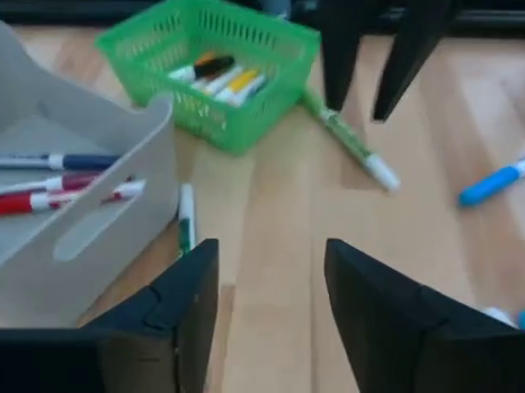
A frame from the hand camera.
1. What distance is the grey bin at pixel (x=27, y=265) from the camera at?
approximately 14.8 cm
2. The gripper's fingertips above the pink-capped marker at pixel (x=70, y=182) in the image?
no
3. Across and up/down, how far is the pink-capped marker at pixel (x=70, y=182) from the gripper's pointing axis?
12.9 cm to the left, 2.3 cm down
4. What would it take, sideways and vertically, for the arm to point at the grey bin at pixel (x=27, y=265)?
9.8 cm to the left, 2.2 cm down
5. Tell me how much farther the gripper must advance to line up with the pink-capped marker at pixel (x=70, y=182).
approximately 14.3 cm
